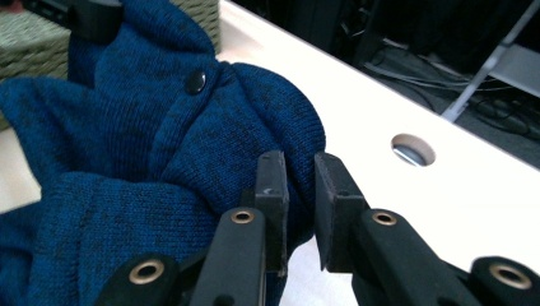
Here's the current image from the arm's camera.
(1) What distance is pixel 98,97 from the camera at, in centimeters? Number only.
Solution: 11.1
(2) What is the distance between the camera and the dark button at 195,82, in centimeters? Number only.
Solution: 10.6
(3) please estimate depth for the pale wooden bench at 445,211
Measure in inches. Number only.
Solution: 10.2
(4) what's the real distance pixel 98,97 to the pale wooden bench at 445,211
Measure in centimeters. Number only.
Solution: 28.8
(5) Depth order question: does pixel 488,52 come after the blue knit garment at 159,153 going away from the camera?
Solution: Yes
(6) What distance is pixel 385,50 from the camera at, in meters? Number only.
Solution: 1.872
